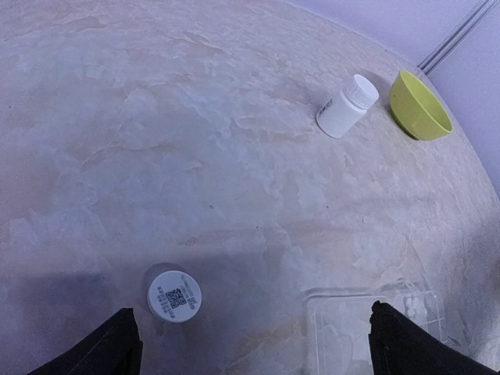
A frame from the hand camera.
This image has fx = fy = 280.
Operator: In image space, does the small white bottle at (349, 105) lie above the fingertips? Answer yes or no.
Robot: Yes.
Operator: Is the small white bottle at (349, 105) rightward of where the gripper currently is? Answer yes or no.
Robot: Yes.
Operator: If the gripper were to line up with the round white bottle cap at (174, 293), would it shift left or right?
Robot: Left.
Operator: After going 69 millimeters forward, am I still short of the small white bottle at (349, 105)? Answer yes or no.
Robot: Yes.
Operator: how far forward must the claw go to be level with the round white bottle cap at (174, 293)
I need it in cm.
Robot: Around 2.4 centimeters.
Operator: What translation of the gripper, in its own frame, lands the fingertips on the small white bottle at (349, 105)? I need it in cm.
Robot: 8.3 centimeters right, 5.5 centimeters up and 16.4 centimeters forward.
